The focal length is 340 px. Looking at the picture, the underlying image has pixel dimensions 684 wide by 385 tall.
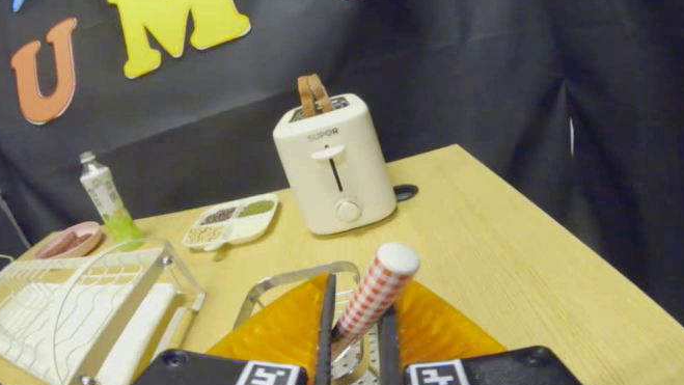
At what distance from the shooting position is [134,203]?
744 millimetres

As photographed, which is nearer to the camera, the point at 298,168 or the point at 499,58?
the point at 298,168

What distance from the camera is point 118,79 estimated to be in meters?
0.63

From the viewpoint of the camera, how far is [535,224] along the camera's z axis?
31.9 centimetres

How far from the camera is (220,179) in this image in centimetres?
72.7

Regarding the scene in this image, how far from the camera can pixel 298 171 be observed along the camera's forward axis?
15.18 inches

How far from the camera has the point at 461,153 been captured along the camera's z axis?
0.57 meters

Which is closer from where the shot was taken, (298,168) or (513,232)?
(513,232)

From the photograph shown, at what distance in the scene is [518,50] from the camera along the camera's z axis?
1.978ft

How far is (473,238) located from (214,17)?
2.294 feet

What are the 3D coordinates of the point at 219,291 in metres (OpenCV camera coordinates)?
(-0.143, 0.137, 0.360)

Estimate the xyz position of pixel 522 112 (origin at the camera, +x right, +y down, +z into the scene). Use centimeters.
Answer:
(41.1, -19.6, 66.0)

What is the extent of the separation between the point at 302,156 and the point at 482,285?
0.799 feet

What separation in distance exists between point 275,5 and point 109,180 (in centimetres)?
52.3

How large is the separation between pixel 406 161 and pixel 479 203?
237mm

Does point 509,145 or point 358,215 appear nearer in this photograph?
point 358,215

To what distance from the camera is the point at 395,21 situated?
0.60 metres

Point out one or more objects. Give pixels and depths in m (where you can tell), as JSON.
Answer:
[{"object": "white wire dish rack", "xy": [79, 315]}, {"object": "cream toaster", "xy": [335, 164], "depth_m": 0.369}, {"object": "divided snack tray", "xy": [230, 222], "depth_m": 0.527}, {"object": "small bottle", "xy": [104, 189], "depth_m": 0.481}, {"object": "spoon", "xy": [375, 294], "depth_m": 0.095}, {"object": "wooden table", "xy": [545, 300], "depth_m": 0.221}]
